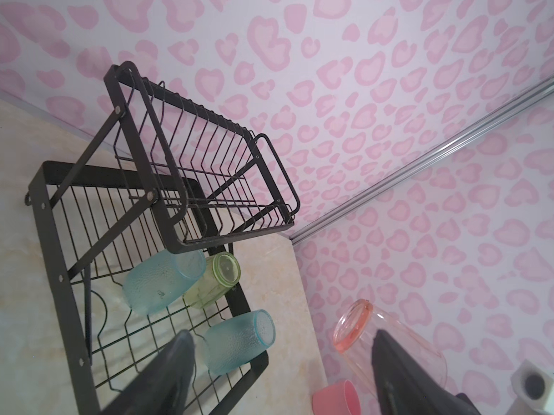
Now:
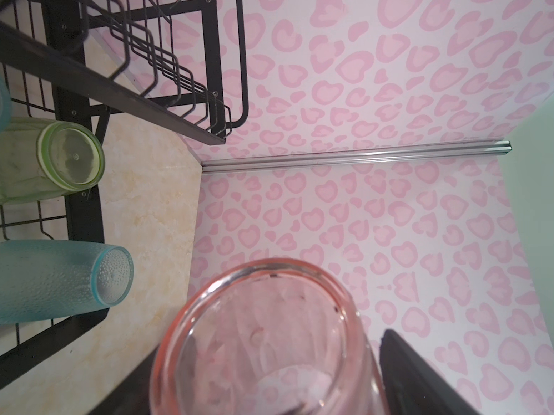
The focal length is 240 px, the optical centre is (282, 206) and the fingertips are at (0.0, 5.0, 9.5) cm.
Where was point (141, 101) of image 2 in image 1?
[246, 233]
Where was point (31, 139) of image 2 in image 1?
[209, 269]
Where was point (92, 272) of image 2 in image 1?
[254, 326]
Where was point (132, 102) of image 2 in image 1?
[242, 236]
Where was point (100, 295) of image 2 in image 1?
[262, 339]
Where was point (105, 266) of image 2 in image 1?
[258, 322]
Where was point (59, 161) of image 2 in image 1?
[221, 274]
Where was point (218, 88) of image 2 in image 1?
[278, 196]
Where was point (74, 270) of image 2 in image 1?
[245, 328]
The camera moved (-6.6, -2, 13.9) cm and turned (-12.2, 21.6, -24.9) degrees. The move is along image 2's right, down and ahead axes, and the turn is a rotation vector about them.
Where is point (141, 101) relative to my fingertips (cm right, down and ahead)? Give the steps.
In image 1: (246, 233)
Lens distortion: small, but non-square pixels can throw off triangulation
Depth ≈ 13.5 cm
Right of the camera ≈ -7.9 cm
Down from the camera ≈ -5.5 cm
From the fingertips = (right, down, depth) - fingertips = (-7.9, -5.5, 13.5) - (0.0, 5.0, 9.5) = (-7.9, -10.5, 4.0) cm
Would the fingertips close on that exact spot? no
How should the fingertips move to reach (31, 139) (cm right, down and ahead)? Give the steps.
In image 1: (209, 269)
Lens distortion: small, but non-square pixels can throw off triangulation
Depth ≈ 20.6 cm
Right of the camera ≈ -21.6 cm
Down from the camera ≈ -5.4 cm
From the fingertips = (right, down, depth) - fingertips = (-21.6, -5.4, 20.6) - (0.0, 5.0, 9.5) = (-21.6, -10.4, 11.1) cm
Would the fingertips close on that exact spot? no
